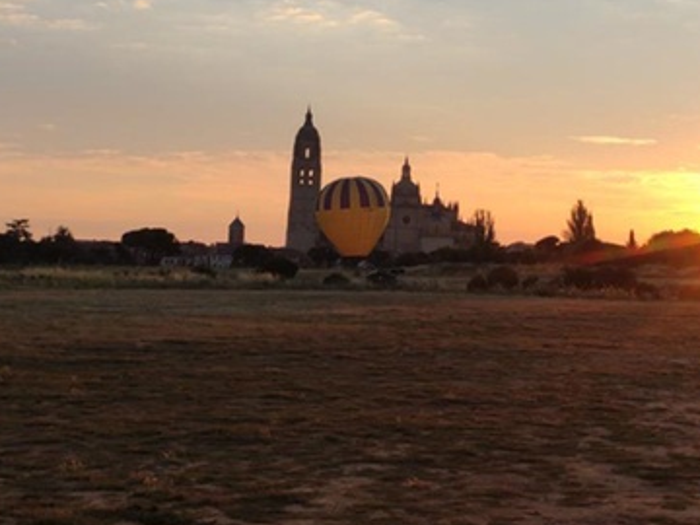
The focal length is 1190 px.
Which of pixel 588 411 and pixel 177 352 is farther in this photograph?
pixel 177 352

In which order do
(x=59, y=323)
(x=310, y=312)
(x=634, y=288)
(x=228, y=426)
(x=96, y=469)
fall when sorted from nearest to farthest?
(x=96, y=469) → (x=228, y=426) → (x=59, y=323) → (x=310, y=312) → (x=634, y=288)

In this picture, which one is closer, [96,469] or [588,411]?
[96,469]

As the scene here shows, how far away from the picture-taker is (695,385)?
21.2 metres

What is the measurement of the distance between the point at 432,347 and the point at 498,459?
49.0ft

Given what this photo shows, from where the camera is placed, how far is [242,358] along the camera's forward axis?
24.6 meters

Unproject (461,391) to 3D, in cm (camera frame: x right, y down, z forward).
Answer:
(184, 211, 1970)

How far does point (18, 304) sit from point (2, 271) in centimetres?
3646

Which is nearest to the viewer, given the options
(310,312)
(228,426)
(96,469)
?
(96,469)

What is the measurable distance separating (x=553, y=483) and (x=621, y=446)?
2.63 meters

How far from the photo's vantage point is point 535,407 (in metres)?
18.0

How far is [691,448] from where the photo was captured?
1455 centimetres

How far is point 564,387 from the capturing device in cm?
2055

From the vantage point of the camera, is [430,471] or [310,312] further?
[310,312]

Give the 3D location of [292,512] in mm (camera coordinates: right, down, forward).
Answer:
(-506, 2202, 10725)

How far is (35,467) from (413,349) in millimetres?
15911

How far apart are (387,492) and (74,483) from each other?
3065 mm

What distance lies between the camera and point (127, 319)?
36735 millimetres

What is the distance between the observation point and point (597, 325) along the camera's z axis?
3865 centimetres

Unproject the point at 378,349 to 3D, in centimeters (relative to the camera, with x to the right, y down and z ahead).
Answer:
(65, 197, 2748)

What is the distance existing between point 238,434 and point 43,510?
4.56 m

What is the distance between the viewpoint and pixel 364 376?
21.7 m

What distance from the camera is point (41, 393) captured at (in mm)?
18456
